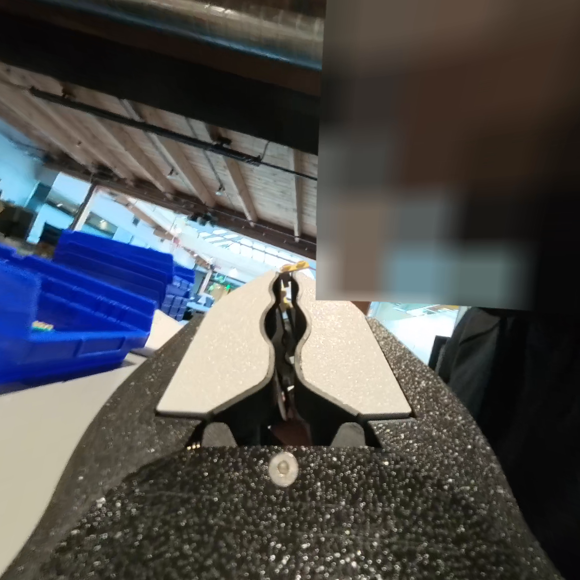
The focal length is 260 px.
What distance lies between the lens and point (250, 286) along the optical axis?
4.40 inches

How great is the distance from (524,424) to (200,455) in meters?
0.266

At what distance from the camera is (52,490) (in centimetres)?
14.9

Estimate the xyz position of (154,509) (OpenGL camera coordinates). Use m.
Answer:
(-0.023, -0.038, -0.043)

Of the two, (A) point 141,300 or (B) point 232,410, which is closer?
(B) point 232,410

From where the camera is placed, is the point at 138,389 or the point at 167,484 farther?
the point at 138,389

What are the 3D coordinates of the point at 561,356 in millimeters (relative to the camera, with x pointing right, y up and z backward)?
(212, -52, -201)

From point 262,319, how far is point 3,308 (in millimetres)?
283

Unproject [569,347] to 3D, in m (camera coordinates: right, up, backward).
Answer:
(0.214, -0.045, -0.199)

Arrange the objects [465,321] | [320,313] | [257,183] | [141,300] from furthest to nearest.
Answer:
[257,183] → [141,300] → [465,321] → [320,313]

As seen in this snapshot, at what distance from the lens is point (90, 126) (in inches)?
193.46

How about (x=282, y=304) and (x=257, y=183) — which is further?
(x=257, y=183)

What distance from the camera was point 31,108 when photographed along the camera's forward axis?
15.604 feet

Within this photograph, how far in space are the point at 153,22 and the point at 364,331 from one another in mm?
2832

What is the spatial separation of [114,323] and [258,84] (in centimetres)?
256.4

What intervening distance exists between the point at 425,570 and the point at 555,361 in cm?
25.3

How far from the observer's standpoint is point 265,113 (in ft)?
7.199

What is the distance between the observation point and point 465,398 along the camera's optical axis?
26.2 centimetres

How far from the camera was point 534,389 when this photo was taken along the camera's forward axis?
0.210 meters

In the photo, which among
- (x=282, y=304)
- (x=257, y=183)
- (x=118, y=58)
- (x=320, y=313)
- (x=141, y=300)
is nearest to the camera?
(x=320, y=313)

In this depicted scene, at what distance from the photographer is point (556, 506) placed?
16.2 centimetres

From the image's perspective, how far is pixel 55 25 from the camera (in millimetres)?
2473

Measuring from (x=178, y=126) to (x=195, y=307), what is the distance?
2.981 m
